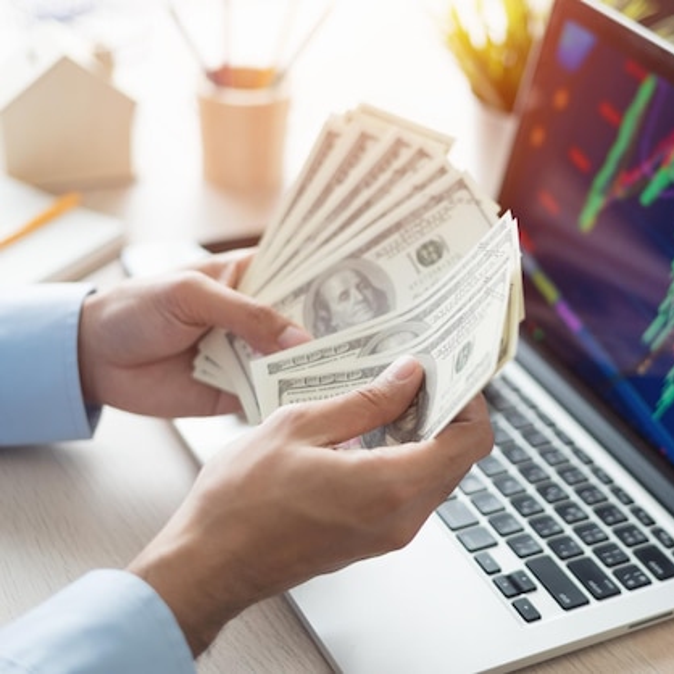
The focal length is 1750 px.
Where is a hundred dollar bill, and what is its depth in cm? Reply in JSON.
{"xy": [373, 271], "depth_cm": 96.3}
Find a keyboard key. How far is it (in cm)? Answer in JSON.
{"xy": [557, 582], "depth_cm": 87.5}
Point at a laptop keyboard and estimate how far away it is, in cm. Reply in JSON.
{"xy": [553, 516], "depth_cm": 91.5}
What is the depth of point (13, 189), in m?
1.155
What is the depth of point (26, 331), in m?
0.954
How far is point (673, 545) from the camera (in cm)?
91.5
